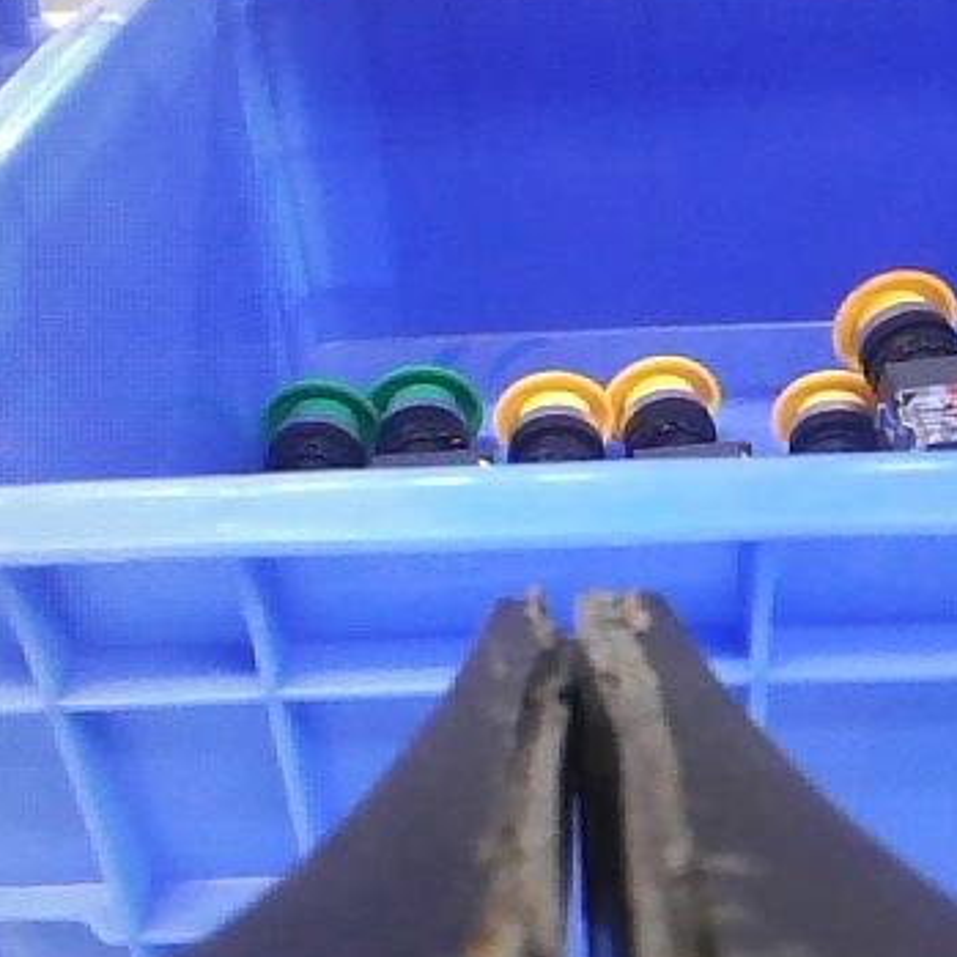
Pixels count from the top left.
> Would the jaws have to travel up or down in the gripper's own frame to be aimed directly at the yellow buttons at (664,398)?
down
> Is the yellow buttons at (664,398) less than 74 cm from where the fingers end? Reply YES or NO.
YES
